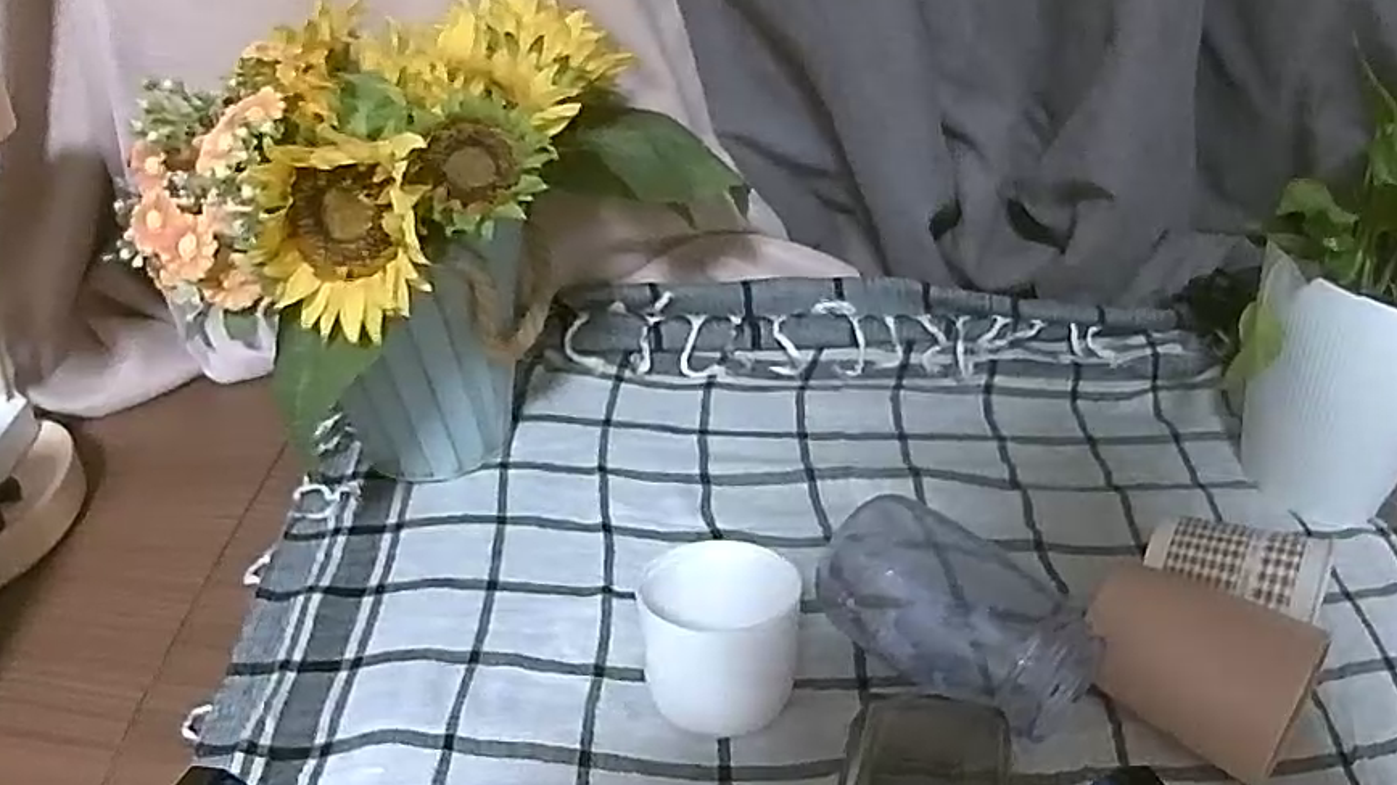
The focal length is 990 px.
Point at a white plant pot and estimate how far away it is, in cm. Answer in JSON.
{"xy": [1349, 409], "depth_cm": 46.0}
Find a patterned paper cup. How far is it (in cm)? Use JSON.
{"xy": [1240, 562], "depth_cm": 41.0}
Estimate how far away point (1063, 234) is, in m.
0.608
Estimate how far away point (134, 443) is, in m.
0.644
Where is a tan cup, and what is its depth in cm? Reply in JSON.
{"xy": [1212, 666], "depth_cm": 36.4}
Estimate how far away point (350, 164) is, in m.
0.391
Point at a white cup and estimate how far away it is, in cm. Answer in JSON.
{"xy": [717, 634], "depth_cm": 37.8}
